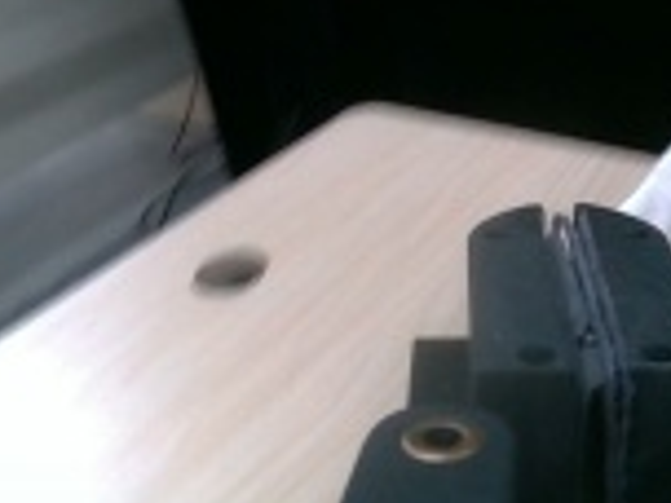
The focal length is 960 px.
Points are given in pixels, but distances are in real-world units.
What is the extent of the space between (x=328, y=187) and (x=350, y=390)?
0.236 meters

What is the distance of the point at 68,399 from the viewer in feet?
1.870

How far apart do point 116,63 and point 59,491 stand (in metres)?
1.533

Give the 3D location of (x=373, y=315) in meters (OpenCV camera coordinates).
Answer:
(0.025, 0.039, 0.589)

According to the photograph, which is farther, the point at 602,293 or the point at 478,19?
the point at 478,19

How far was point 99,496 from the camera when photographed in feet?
1.641

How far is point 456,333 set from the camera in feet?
1.839

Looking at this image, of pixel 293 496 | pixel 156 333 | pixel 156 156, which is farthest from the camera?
pixel 156 156

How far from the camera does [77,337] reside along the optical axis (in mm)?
618

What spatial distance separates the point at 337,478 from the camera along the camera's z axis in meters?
0.480

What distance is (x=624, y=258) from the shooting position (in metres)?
0.098

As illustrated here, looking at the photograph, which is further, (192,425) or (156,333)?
(156,333)

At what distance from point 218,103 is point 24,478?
3.981 ft

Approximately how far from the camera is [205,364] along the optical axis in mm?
575

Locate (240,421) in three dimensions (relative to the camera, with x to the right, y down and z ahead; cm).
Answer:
(-4.8, 9.1, 52.8)

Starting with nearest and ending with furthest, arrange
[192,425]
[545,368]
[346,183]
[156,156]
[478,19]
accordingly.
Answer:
[545,368]
[192,425]
[346,183]
[478,19]
[156,156]

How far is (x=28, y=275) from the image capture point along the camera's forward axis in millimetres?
1890

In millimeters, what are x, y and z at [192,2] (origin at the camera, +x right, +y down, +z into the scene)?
(-225, -403, 1581)

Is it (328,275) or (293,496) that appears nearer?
(293,496)

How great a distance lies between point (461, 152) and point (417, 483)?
0.695 meters

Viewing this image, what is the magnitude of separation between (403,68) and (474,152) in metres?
0.741

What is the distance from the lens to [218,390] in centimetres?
55.2

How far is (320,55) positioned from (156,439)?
105.8 cm
